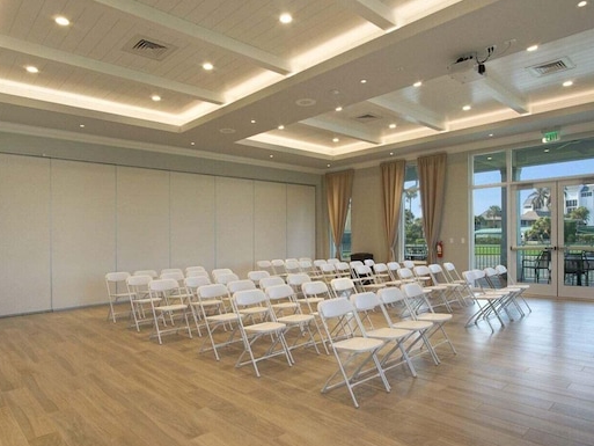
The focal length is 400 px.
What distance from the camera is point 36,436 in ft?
8.95

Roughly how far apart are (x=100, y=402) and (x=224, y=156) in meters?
6.91

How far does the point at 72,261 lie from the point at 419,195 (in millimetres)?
7606

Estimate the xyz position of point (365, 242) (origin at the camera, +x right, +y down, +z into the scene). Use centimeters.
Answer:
(188, 54, 1091)

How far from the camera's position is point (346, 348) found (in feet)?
10.5

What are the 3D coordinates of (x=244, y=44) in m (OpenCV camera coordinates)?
(-0.59, -2.05, 4.64)

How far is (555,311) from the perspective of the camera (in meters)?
6.52

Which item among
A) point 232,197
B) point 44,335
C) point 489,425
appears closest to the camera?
point 489,425

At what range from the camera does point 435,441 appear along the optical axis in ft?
8.27

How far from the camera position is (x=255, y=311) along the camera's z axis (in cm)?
470

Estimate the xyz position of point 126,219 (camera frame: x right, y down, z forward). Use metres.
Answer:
(-3.38, -0.07, 8.03)

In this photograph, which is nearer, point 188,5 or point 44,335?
point 188,5

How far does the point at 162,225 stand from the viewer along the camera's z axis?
27.9 ft

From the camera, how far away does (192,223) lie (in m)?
8.97

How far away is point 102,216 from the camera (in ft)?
25.4

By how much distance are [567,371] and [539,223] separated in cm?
514

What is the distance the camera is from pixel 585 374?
3.60 metres

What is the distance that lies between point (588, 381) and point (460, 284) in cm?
349

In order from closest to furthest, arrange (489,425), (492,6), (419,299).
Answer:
1. (489,425)
2. (492,6)
3. (419,299)

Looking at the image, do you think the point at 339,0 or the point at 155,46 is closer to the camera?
the point at 339,0

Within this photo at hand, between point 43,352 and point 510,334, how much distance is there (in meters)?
5.73

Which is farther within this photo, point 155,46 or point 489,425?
point 155,46

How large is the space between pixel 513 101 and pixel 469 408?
214 inches
